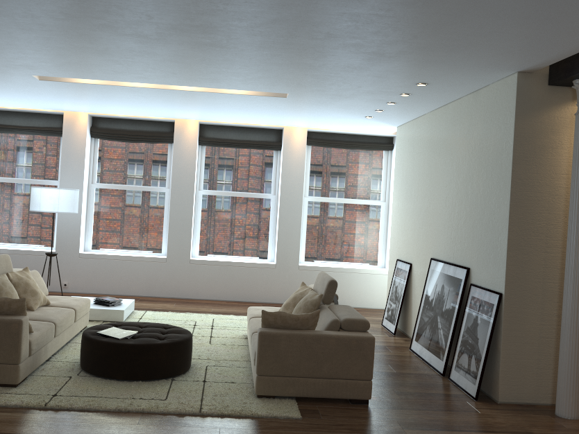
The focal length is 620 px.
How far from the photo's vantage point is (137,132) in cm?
1041

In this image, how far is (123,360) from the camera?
5403 mm

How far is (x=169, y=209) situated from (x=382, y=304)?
13.0 feet

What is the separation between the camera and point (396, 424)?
4889mm

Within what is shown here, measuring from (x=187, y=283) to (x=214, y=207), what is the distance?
139 cm

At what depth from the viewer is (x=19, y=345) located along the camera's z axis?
5022 mm

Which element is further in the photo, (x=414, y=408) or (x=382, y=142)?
(x=382, y=142)

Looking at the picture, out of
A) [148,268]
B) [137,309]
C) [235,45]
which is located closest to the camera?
[235,45]

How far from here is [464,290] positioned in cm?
645

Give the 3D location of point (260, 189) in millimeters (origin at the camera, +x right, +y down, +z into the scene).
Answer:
(-507, -481, 10774)

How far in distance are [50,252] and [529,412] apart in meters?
6.99

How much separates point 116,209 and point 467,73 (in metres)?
6.73

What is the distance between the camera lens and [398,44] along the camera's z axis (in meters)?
4.92

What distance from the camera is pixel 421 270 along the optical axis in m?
8.02

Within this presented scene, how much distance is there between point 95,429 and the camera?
14.2 feet

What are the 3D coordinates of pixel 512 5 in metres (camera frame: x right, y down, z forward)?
(1.39, -1.33, 3.88)

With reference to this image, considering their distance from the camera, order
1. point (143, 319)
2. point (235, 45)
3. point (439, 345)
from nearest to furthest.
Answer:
point (235, 45), point (439, 345), point (143, 319)

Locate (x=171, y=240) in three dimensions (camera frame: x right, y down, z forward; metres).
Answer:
(-1.99, 0.39, 10.28)

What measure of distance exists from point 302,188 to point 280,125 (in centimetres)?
114

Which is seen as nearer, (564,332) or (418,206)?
(564,332)

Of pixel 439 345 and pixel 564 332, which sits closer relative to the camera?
pixel 564 332

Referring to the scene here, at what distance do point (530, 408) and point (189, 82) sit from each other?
4.77 m

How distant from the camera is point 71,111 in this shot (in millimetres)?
9862
